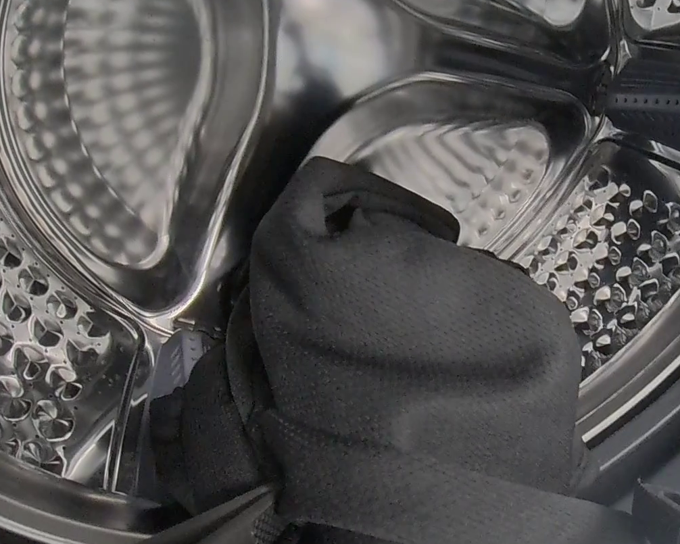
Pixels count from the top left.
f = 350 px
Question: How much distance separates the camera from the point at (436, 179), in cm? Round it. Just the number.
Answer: 29

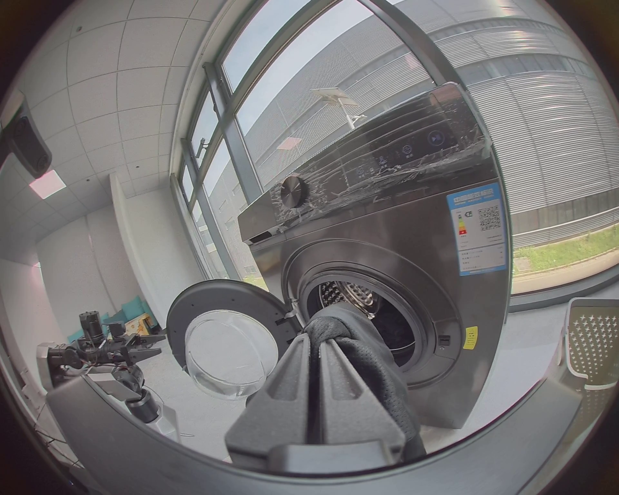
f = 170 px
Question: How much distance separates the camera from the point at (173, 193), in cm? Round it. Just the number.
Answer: 305

